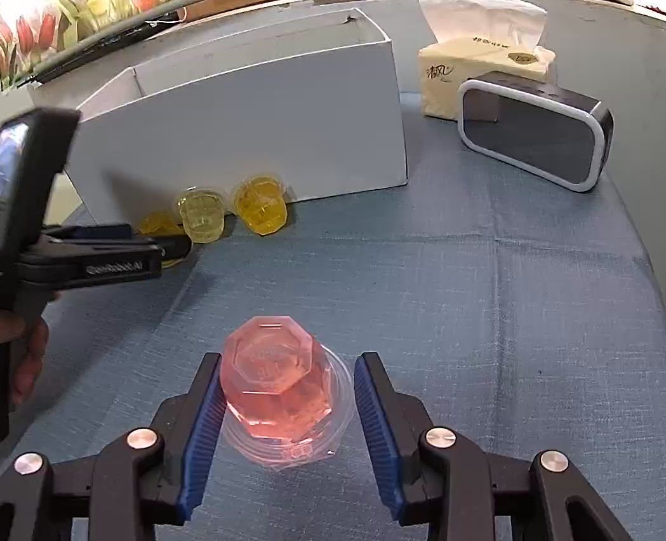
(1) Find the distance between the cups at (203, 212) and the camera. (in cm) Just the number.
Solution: 28.6
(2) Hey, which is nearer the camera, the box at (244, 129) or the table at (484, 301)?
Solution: table
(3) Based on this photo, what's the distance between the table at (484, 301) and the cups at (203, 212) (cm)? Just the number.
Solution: 21.0
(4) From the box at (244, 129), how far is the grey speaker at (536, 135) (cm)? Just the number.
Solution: 23.0
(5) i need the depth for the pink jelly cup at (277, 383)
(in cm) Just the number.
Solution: 9.6
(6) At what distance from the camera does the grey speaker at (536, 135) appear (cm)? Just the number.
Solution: 27.2
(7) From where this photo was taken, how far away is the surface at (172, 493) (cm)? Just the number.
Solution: 6.1
